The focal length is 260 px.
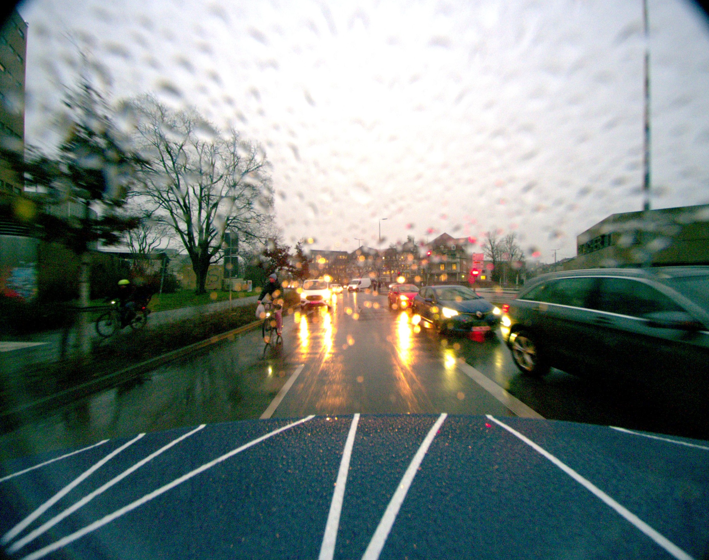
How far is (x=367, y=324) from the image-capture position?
1078 cm

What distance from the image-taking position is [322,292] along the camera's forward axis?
1672 centimetres

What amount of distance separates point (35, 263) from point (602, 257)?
133 ft

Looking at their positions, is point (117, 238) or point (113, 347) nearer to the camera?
point (117, 238)

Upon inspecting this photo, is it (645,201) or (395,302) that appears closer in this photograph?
(645,201)

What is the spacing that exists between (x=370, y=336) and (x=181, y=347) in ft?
17.0

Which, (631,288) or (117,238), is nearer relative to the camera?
(631,288)

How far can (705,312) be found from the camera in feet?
9.26

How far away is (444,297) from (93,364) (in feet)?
32.0

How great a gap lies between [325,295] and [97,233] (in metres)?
12.3

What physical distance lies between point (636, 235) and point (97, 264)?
49521mm

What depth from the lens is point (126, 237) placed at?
16.1 feet

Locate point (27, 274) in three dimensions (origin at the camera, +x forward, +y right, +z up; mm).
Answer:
(8629, -10778, 158)

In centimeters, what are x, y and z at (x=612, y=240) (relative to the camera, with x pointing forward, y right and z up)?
(2392, 2428, 368)

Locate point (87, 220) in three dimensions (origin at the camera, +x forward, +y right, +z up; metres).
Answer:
(5.07, -5.16, 1.15)

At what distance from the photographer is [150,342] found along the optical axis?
6620 millimetres

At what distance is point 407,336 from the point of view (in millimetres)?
8033

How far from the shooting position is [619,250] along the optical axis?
2344cm

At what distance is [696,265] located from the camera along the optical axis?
931 inches

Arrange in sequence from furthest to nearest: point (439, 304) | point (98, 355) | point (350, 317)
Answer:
point (350, 317) > point (439, 304) > point (98, 355)

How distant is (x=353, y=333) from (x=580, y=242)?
39767 millimetres

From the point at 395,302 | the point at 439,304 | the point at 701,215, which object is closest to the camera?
the point at 439,304

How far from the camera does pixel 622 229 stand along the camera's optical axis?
76.7ft
